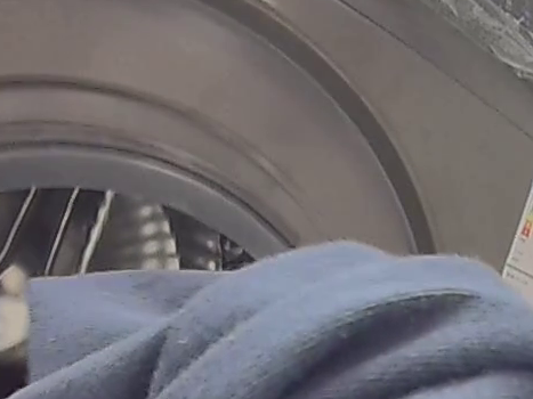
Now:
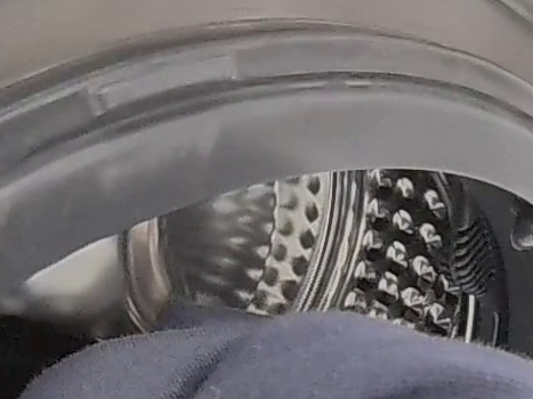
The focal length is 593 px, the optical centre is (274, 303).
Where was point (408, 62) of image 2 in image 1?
[68, 133]
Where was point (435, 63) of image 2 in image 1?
[86, 133]
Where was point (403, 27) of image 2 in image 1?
[67, 118]
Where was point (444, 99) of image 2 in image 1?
[91, 150]
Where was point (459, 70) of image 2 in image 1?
[103, 136]
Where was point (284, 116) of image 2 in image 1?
out of view
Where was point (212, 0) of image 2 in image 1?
out of view
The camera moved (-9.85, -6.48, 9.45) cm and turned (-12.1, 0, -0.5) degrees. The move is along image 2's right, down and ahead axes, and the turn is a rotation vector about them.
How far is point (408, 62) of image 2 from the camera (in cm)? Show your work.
Match in image 1: (68, 133)
Lens distortion: too large to triangulate
Depth by eye ≈ 9.6 cm
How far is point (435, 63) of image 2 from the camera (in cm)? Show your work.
Match in image 1: (86, 133)
Lens distortion: too large to triangulate
Depth by eye ≈ 9.9 cm
